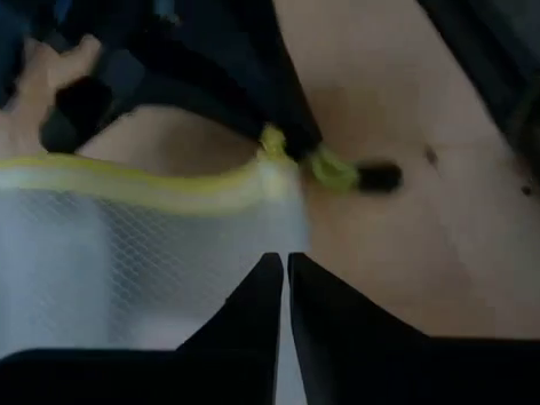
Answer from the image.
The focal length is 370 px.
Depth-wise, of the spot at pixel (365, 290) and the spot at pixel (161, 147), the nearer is the spot at pixel (365, 290).
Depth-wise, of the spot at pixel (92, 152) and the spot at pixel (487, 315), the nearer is the spot at pixel (487, 315).
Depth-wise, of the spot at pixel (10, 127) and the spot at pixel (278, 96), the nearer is the spot at pixel (278, 96).
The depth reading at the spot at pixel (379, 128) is 16.9 cm.
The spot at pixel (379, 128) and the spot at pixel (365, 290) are 7.1 cm apart.
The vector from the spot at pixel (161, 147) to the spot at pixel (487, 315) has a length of 18.4 cm.
